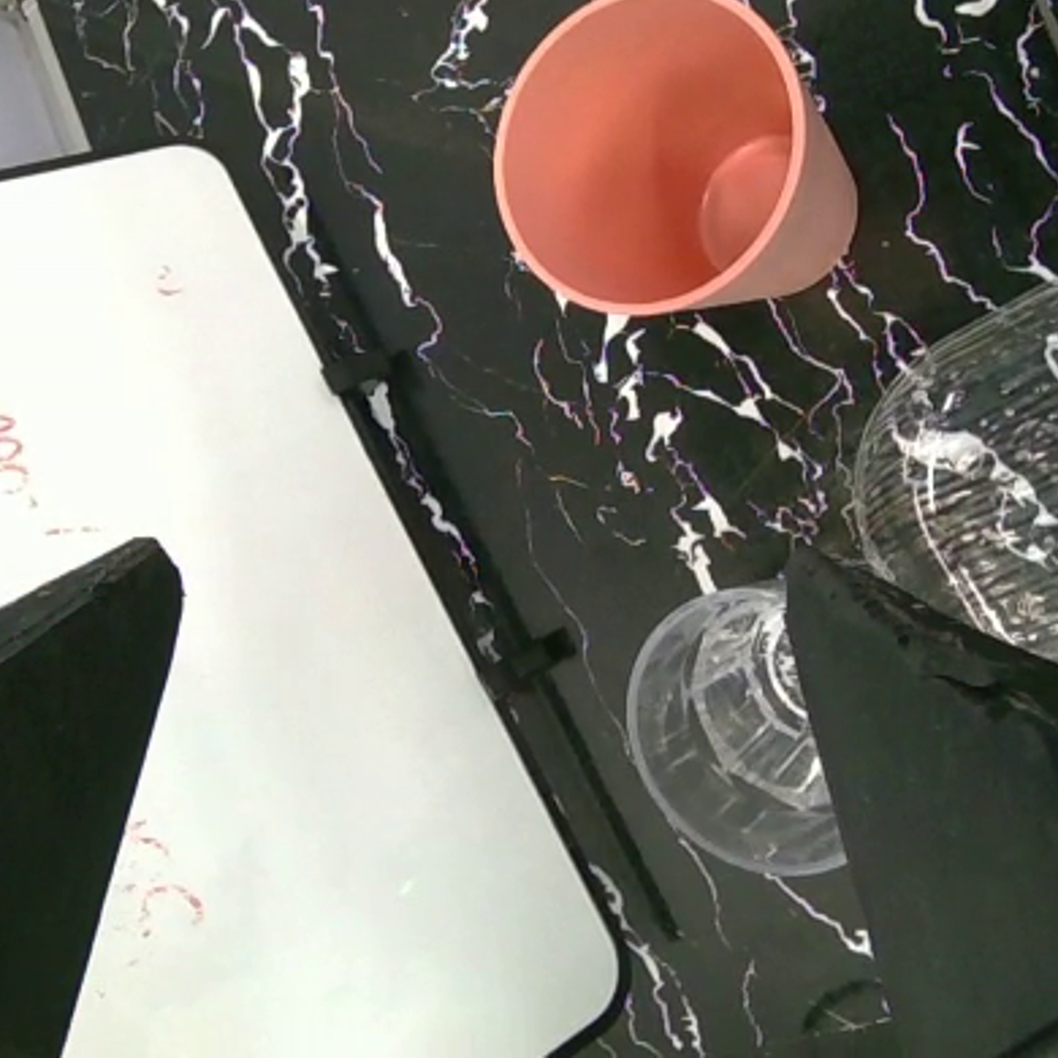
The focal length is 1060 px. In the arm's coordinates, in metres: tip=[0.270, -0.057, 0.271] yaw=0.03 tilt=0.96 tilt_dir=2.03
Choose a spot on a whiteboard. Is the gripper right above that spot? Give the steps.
Whiteboard: pixel (33, 435)
Going straight down, the gripper lands at: (865, 458)
Error right in the picture ≈ -0.286 m
Error up in the picture ≈ 0.004 m
Picture right, in the arm's axes = (cos(yaw), sin(yaw)) = (cos(0.03), sin(0.03)) = (1.000, 0.030)
Picture up, in the arm's axes = (-sin(yaw), cos(yaw)) = (-0.030, 1.000)
Move = error right × picture right + error up × picture up = -0.286 × (1.000, 0.030) + 0.004 × (-0.030, 1.000) = (-0.286, -0.005) m
Target = tip + move = (0.270, -0.057) + (-0.286, -0.005) = (-0.016, -0.062) m
Length of the move = √((-0.286)² + (-0.005)²) = 0.286 m
Lined up (within 0.02 m)? 0.286 ≥ 0.02, so no
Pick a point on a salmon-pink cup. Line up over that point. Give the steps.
Salmon-pink cup: pixel (671, 150)
Going straight down, the gripper lands at: (865, 458)
Error right in the picture ≈ -0.061 m
Error up in the picture ≈ 0.108 m
Picture right, in the arm's axes = (cos(yaw), sin(yaw)) = (cos(0.03), sin(0.03)) = (1.000, 0.030)
Picture up, in the arm's axes = (-sin(yaw), cos(yaw)) = (-0.030, 1.000)
Move = error right × picture right + error up × picture up = -0.061 × (1.000, 0.030) + 0.108 × (-0.030, 1.000) = (-0.064, 0.106) m
Target = tip + move = (0.270, -0.057) + (-0.064, 0.106) = (0.206, 0.049) m
Length of the move = √((-0.064)² + 0.106²) = 0.124 m
Lined up before the move (within 0.02 m)? 0.124 ≥ 0.02, so no
